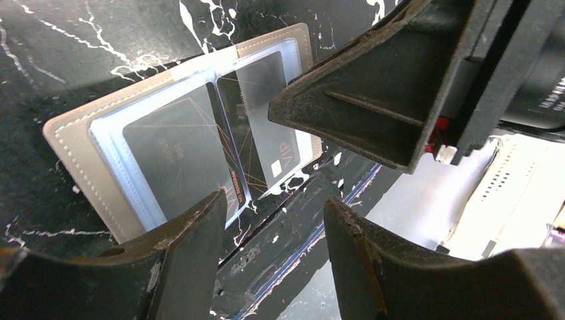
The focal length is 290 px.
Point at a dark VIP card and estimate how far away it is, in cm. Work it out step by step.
Location: (179, 143)
Endpoints: (149, 185), (230, 144)
Size in pixels = √((230 − 149)² + (185 − 144)²) = 91 px
True size ≈ 5.0 cm
Depth = focal length × true size / size in pixels = 290 × 5.0 / 91 = 15.9 cm
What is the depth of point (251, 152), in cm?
19.2
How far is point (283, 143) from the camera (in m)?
0.210
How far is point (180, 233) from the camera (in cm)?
8.9
